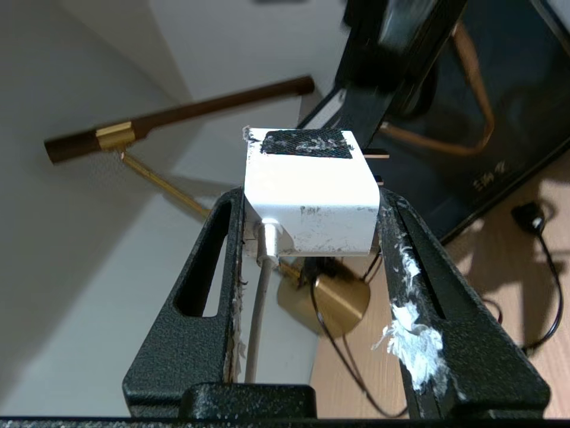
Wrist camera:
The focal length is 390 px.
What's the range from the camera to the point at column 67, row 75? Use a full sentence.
The point at column 67, row 75 has a depth from the camera of 60 cm.
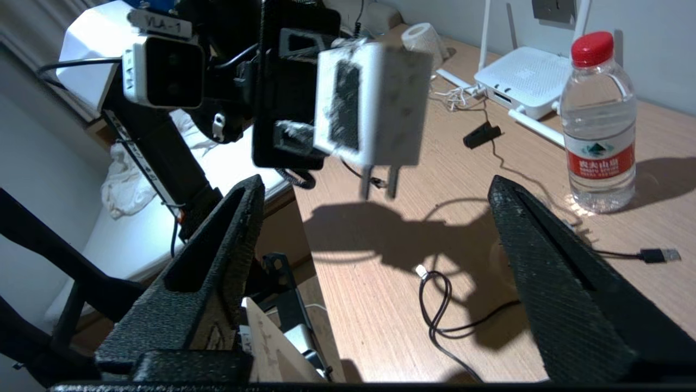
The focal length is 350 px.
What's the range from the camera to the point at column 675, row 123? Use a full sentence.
The point at column 675, row 123 has a depth from the camera of 44 cm.
